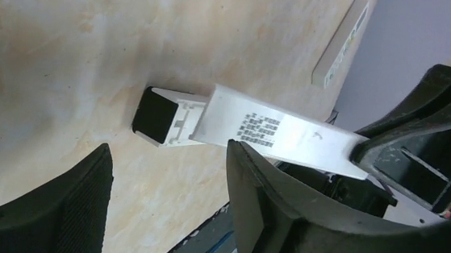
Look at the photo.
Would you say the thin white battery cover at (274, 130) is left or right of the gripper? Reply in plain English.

Easy: right.

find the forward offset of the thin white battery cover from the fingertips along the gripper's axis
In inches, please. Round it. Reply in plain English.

Approximately 1 inch.

